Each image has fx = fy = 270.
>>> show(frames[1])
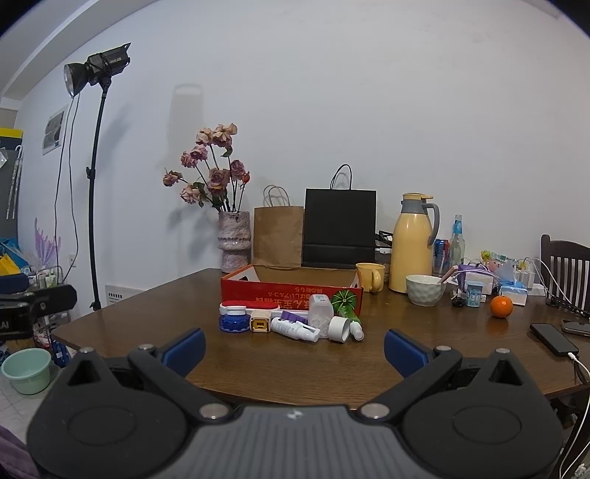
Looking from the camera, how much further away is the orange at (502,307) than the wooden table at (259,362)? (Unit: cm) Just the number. 13.5
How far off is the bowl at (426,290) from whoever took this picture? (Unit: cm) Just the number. 64.8
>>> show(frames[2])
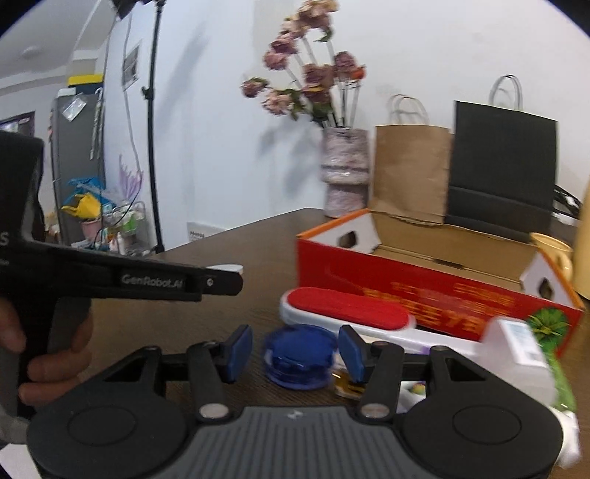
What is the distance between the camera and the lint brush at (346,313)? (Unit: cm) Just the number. 24.4
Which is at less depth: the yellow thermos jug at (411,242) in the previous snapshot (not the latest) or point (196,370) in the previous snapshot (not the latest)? point (196,370) in the previous snapshot (not the latest)
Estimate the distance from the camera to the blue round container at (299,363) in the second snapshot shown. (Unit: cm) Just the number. 19.9
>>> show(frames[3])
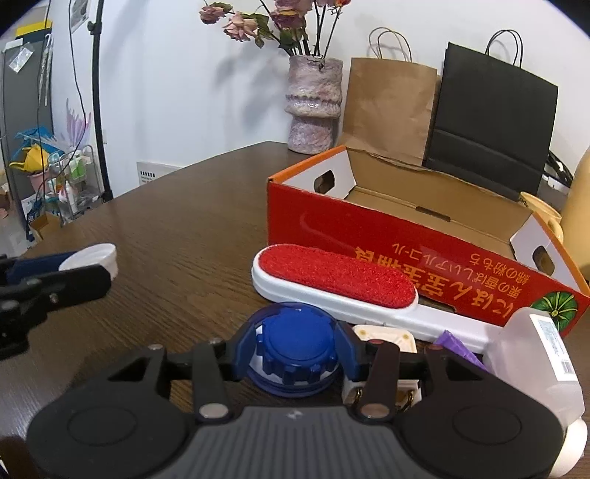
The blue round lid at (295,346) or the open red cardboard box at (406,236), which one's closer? blue round lid
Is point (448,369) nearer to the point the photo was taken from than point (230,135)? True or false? true
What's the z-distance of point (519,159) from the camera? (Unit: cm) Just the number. 37.1
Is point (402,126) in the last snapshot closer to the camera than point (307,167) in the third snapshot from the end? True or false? true
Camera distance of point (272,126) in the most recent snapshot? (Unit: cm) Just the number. 71.8
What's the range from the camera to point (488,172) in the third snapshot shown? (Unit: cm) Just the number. 42.2
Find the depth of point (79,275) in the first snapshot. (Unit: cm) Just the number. 139.8
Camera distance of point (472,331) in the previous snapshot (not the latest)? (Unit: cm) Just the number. 22.3
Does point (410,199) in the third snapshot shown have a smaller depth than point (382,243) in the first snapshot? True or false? true
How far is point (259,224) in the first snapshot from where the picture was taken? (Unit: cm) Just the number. 106.9
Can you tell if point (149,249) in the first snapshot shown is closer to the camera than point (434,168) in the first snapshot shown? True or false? false
